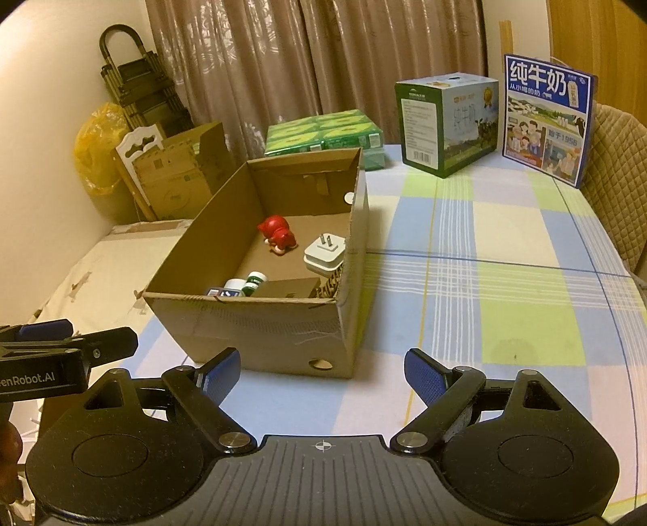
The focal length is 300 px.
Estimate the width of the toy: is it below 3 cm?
no
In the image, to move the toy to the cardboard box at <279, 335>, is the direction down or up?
down
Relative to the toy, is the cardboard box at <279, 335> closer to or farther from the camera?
closer
